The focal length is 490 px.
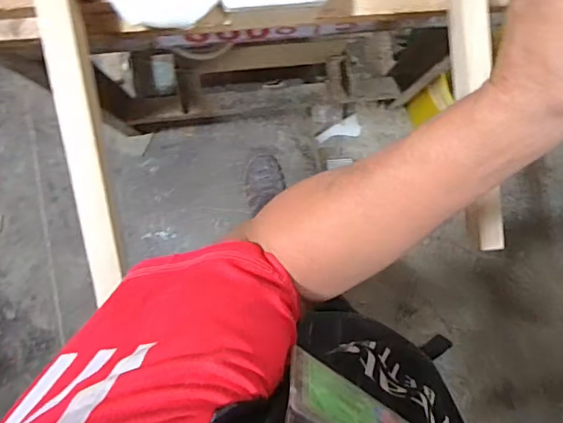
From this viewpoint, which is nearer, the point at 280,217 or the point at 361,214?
the point at 361,214

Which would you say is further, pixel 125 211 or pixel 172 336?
pixel 125 211

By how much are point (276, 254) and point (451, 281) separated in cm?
130.1

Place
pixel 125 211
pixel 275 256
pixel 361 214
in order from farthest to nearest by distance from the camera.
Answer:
1. pixel 125 211
2. pixel 275 256
3. pixel 361 214

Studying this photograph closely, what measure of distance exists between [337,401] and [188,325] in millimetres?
95

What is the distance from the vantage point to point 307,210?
0.324 metres

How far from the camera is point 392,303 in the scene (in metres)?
1.466

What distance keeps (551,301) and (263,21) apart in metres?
1.391

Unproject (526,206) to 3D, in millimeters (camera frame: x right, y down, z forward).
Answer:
(798, -15, 1510)

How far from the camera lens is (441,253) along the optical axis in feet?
4.891

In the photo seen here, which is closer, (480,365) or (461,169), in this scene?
(461,169)

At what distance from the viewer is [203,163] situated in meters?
1.510

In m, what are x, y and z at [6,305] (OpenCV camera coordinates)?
(-0.781, 0.273, 1.553)

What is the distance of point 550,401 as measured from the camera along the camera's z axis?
4.920 feet

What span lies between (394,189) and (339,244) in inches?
2.09

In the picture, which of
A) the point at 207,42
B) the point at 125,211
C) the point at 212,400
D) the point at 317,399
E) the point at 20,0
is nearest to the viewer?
the point at 212,400

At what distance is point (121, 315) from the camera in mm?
307

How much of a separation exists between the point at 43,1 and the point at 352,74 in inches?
39.92

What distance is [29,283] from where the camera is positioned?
5.036 feet

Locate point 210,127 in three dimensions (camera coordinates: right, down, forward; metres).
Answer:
(-0.196, -0.244, 1.491)

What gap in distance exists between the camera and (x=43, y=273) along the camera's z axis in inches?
60.10

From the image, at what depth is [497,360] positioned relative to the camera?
150.1 centimetres

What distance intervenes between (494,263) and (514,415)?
49.0 centimetres
